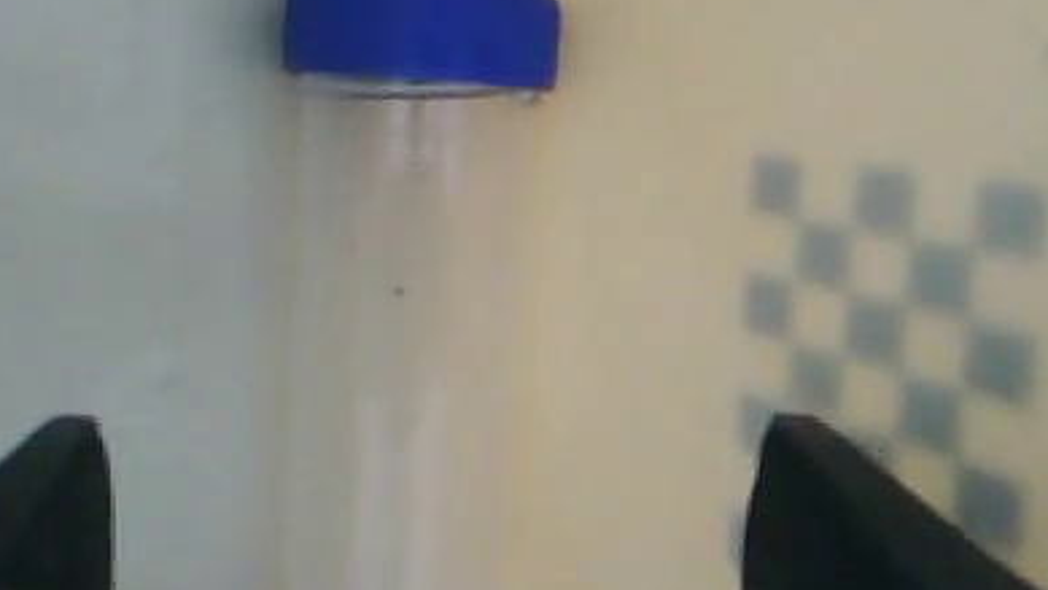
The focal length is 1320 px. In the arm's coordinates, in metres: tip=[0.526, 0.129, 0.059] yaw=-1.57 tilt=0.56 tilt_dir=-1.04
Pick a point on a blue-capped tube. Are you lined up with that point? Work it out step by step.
Blue-capped tube: pixel (408, 381)
Going straight down, the gripper lands at: (202, 359)
Gap right in the picture: about 0.030 m
Gap up in the picture: about -0.005 m
Picture right, in the arm's axes = (cos(yaw), sin(yaw)) = (cos(-1.57), sin(-1.57)) = (0.001, -1.000)
Picture up, in the arm's axes = (-sin(yaw), cos(yaw)) = (1.000, 0.001)
Move = gap right * picture right + gap up * picture up = 0.030 * (0.001, -1.000) + (-0.005) * (1.000, 0.001) = (-0.005, -0.030) m
Target = tip + move = (0.526, 0.129) + (-0.005, -0.030) = (0.521, 0.099) m
Length of the move = sqrt((-0.005)^2 + (-0.030)^2) = 0.030 m
Lined up (within 0.02 m)? 0.030 >= 0.02, so no
